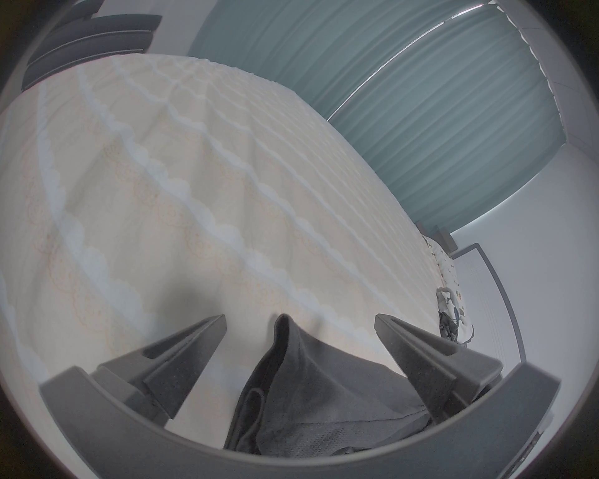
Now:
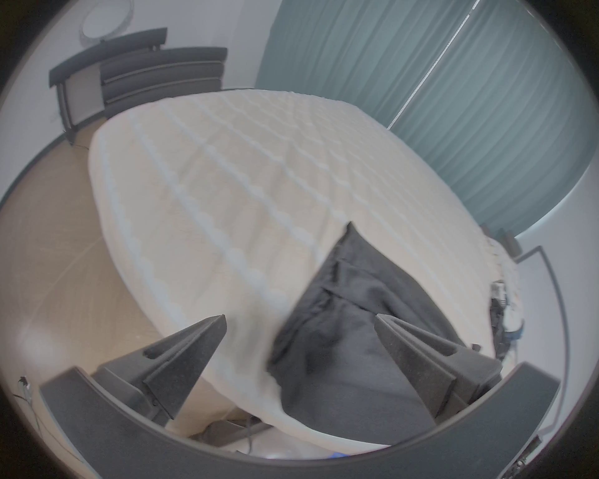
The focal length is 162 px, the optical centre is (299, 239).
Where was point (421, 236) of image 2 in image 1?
[377, 290]
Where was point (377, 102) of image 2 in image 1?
[318, 90]
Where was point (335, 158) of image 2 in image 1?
[223, 160]
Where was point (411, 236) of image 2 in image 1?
[364, 304]
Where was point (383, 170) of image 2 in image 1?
[319, 177]
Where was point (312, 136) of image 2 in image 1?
[189, 117]
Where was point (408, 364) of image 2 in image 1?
on the gripper
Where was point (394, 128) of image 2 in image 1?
[334, 120]
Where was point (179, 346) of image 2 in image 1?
on the gripper
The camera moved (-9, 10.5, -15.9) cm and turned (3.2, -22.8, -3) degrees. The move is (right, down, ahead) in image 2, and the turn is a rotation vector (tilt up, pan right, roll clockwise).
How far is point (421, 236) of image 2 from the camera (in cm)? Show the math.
Same point in image 1: (377, 290)
Lens distortion: too large to triangulate
Depth by eye ≈ 31.8 cm
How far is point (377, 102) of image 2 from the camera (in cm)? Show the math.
Same point in image 1: (318, 90)
Lens distortion: too large to triangulate
Depth by eye ≈ 105.1 cm
